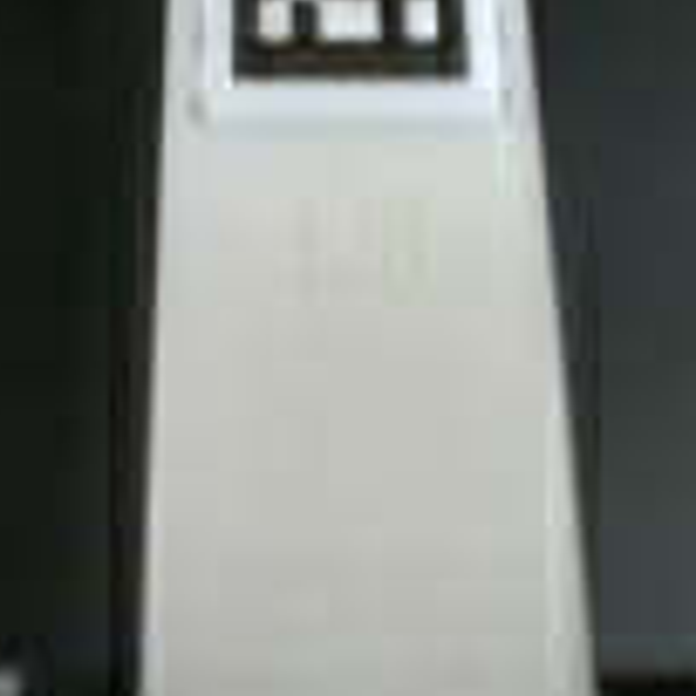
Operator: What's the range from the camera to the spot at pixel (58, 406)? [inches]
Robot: 7.7
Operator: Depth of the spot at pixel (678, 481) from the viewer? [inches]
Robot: 8.3
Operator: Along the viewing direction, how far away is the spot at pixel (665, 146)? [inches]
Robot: 8.6
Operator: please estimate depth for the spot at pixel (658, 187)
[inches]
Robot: 8.6
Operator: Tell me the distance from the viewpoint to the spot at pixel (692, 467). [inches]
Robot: 8.3
